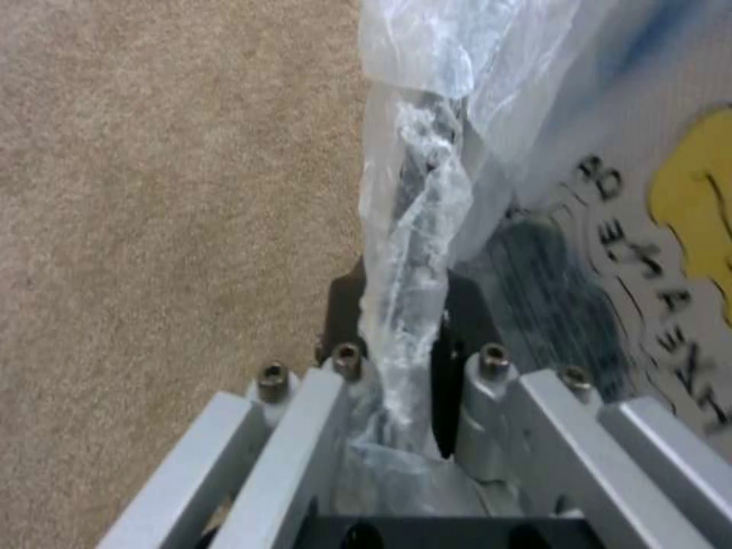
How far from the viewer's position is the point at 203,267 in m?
0.316

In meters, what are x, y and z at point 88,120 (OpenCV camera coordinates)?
(-0.244, -0.103, 0.325)

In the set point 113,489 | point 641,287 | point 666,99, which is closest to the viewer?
point 666,99

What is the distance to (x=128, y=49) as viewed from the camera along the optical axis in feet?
1.108

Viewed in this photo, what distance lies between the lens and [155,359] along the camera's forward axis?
301mm

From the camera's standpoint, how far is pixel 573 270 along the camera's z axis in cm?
29.3

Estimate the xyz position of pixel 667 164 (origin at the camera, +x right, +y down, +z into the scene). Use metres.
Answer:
(0.160, -0.045, 0.194)

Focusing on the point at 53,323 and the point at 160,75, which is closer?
the point at 53,323

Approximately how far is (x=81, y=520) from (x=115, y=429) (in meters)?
0.052

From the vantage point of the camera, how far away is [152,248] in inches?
12.36

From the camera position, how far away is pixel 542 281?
0.307 m

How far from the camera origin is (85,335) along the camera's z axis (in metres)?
0.299

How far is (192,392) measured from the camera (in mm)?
301

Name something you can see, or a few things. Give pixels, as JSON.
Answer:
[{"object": "single printed plastic bag", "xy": [428, 229]}]

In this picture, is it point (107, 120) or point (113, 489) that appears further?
point (107, 120)

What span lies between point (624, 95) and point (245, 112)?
0.288 metres

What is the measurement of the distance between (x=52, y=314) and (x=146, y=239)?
0.275 ft

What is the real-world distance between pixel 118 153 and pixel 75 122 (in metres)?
0.044
